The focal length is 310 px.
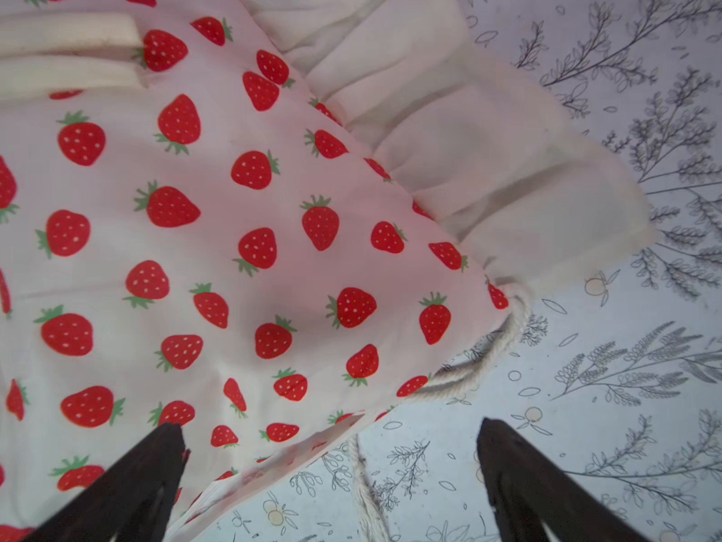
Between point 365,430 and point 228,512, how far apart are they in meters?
0.113

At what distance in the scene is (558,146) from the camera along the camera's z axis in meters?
0.172

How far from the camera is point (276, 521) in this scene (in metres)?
0.204

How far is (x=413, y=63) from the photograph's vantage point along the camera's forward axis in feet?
0.552

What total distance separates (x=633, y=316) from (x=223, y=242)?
0.213 metres

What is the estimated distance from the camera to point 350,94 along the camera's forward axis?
0.551ft

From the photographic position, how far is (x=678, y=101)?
0.173 m

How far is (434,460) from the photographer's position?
194 mm

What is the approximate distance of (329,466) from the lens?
19.9cm

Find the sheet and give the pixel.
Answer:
(633,378)

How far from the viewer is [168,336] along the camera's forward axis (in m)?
0.127

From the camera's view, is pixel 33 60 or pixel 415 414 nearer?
pixel 33 60

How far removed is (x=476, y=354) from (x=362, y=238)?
9.9 centimetres

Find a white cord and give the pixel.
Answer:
(495,350)

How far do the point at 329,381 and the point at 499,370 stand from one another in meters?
0.106

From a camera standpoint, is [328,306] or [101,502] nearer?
[101,502]

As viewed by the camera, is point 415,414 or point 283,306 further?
point 415,414

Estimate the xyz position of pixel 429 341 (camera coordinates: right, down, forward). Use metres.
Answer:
(0.032, 0.031, 0.152)

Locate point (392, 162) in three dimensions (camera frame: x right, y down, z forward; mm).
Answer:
(17, -56, 172)
